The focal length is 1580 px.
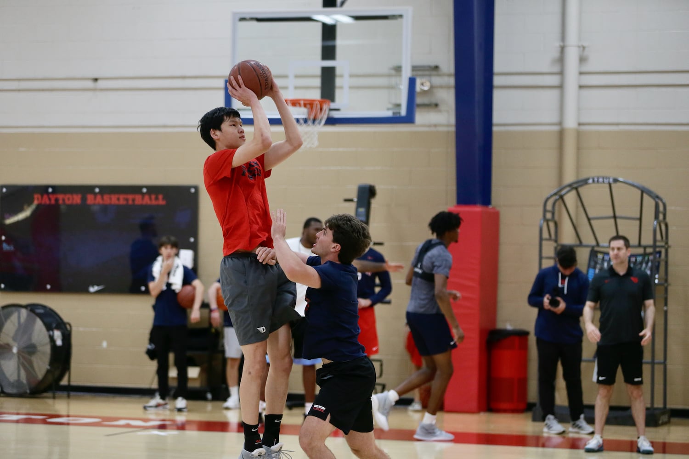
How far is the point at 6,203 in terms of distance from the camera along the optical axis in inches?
737

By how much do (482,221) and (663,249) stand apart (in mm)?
1924

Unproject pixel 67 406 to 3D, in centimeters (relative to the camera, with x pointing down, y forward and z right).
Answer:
(182, 1620, -284)

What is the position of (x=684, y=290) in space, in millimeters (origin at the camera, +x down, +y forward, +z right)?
(632, 16391, 3526)

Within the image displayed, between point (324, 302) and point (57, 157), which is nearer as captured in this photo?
point (324, 302)

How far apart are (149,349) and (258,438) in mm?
8771

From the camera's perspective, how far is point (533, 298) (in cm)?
1469

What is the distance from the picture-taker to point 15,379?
17.1 meters

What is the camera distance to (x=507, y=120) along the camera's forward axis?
1717 centimetres

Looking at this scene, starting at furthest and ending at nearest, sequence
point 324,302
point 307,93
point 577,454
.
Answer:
1. point 307,93
2. point 577,454
3. point 324,302

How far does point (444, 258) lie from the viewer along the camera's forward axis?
13.0 m

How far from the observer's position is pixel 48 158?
61.5 ft

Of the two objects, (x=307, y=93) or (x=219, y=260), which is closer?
(x=307, y=93)

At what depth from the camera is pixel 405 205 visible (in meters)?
17.4

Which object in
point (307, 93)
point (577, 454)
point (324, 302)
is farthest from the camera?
point (307, 93)

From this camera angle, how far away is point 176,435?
12969mm

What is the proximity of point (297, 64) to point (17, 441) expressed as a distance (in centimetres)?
440

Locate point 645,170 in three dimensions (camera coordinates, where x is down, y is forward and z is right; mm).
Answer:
(-621, 16750, 3194)

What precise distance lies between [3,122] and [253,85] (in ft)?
37.8

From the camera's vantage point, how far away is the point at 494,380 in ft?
54.3

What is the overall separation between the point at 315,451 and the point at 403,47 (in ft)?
23.7

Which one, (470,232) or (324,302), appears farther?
(470,232)

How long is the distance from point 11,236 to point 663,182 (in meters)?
7.57
